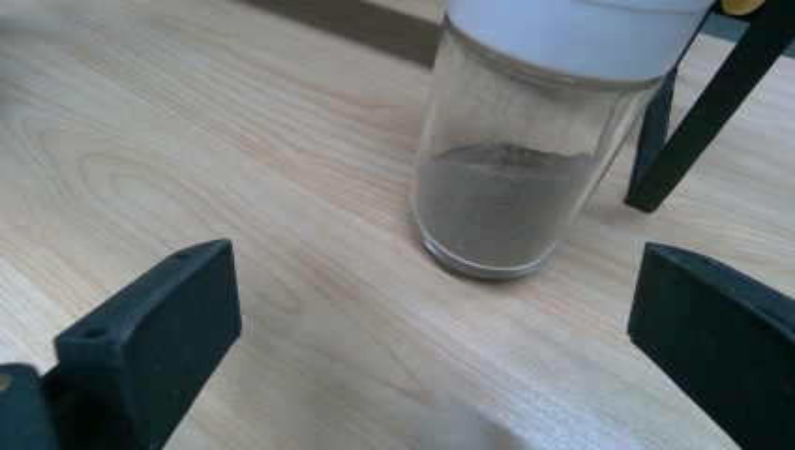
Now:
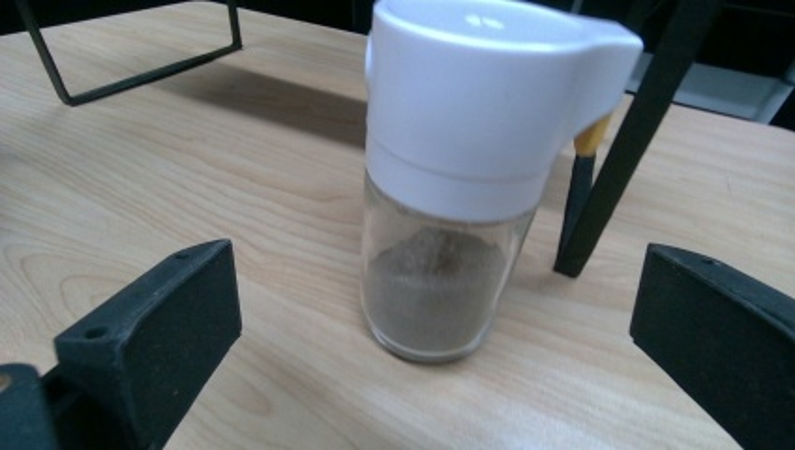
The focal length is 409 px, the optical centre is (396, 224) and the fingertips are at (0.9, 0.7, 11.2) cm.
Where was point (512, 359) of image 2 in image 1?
[577, 287]
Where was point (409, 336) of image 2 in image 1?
[468, 242]
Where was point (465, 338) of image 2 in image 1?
[533, 252]
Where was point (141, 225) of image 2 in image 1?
[168, 112]
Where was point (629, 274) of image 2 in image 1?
[711, 216]
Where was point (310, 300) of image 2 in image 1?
[350, 204]
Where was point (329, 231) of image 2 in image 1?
[374, 138]
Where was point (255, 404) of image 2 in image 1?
[286, 301]
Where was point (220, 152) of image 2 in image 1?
[256, 51]
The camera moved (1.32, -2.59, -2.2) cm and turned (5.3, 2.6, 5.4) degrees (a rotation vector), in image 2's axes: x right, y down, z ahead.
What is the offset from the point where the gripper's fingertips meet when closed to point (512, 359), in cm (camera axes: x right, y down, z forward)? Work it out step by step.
In image 1: (577, 287)
Lens distortion: small
With the camera's turn undone = (577, 287) rotated by (-5.3, -2.6, -5.4) degrees = (565, 308)
Disparity in x = 565 - 512 = 53 px
Pixels from centre = 565 - 396 = 169 px
Depth = (focal length * move right - pixels from centre * move ahead) / disparity = (409 * 1.32 - 169 * (-2.2)) / 53 = (539.88 - (-371.8)) / 53 = 911.68 / 53 = 17.2 cm
Right of the camera = (x - centre x) * depth / focal length = (512 - 396) * 17.2 / 409 = 4.9 cm
Down from the camera = (y - centre y) * depth / focal length = (359 - 224) * 17.2 / 409 = 5.7 cm
From the fingertips = (right, down, depth) - fingertips = (4.9, 5.7, 17.2) - (0.9, 0.7, 11.2) = (4.0, 5.0, 6.0) cm
Is that point where the fingertips would close? no
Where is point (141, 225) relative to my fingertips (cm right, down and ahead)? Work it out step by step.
In image 1: (168, 112)
Lens distortion: small
With the camera's turn undone = (168, 112) rotated by (-5.3, -2.6, -5.4) degrees = (140, 172)
Disparity in y = 172 - 225 = -53 px
Pixels from centre = 172 - 224 = -52 px
Depth = (focal length * move down - pixels from centre * move ahead) / disparity = (409 * (-2.59) - (-52) * (-2.2)) / (-53) = (-1059.31 - 114.4) / (-53) = -1173.71 / (-53) = 22.1 cm
Right of the camera = (x - centre x) * depth / focal length = (141 - 396) * 22.1 / 409 = -13.8 cm
Down from the camera = (y - centre y) * depth / focal length = (225 - 224) * 22.1 / 409 = 0.1 cm
From the fingertips = (right, down, depth) - fingertips = (-13.8, 0.1, 22.1) - (0.9, 0.7, 11.2) = (-14.7, -0.6, 10.9) cm
Is that point where the fingertips would close? no
